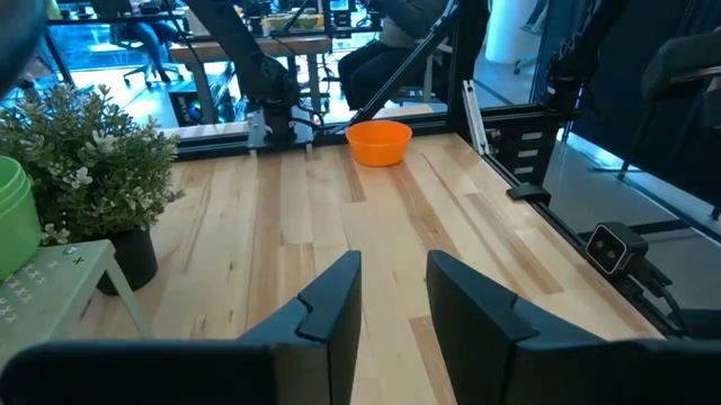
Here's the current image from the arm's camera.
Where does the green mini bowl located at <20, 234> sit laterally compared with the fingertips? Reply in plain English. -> To be in line with the green mini bowl located at <20, 234>, the fingertips should slide 0.246 metres left.
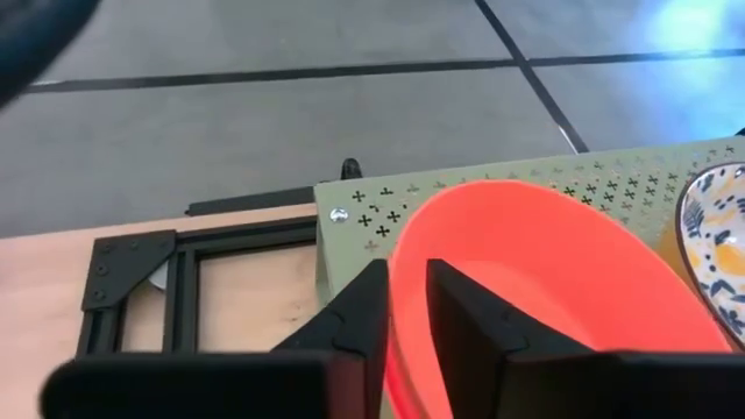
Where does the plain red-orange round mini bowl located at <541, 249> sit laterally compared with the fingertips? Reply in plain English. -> To be in line with the plain red-orange round mini bowl located at <541, 249>, the fingertips should slide 0.061 metres right.
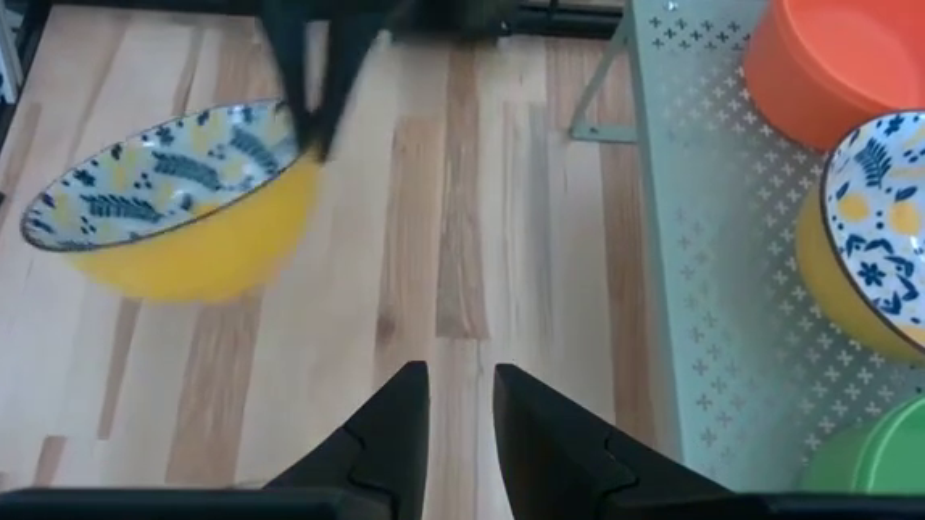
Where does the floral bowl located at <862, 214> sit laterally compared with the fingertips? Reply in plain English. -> To be in line with the floral bowl located at <862, 214>, the fingertips should slide 0.215 metres right.
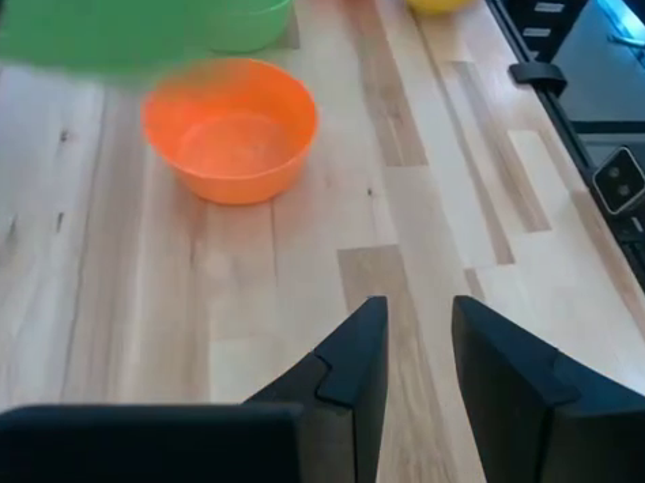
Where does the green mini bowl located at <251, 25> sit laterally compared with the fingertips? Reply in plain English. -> To be in line with the green mini bowl located at <251, 25>, the fingertips should slide 0.127 metres left.
